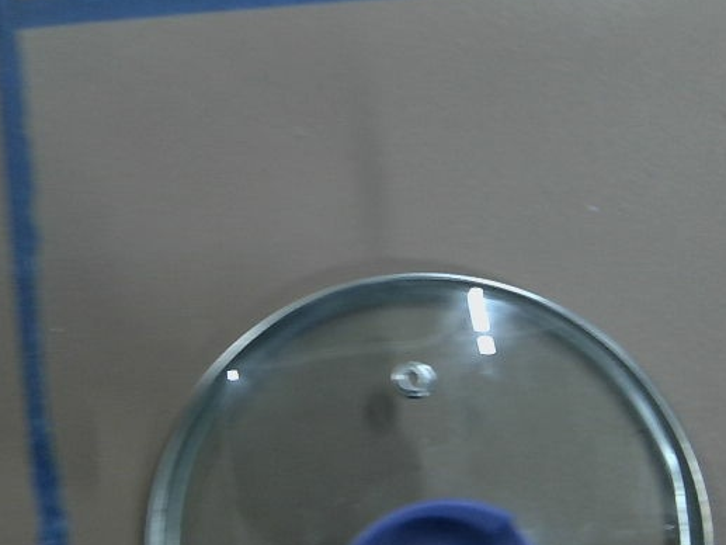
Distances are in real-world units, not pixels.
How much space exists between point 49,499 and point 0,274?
0.244 feet

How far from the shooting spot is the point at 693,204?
8.49 inches

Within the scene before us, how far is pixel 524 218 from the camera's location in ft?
0.700

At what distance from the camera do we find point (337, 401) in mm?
208

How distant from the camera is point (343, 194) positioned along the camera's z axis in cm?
21.1

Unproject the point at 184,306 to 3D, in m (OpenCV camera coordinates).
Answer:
(-0.058, 0.011, 0.209)

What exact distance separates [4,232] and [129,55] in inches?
2.76

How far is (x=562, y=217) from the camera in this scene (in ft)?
0.701

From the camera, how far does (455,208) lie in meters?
0.212

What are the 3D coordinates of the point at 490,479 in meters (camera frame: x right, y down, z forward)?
(0.041, 0.066, 0.209)

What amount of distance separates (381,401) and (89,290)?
0.101 metres

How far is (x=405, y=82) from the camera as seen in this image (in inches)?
8.36

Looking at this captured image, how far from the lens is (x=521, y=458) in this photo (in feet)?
0.687

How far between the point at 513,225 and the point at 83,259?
0.456 feet

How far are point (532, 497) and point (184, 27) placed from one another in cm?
18.8

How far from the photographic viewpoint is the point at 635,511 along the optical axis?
0.210m

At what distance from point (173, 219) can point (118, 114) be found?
3.8cm

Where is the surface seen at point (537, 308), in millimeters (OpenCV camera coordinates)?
(56, 12, 211)
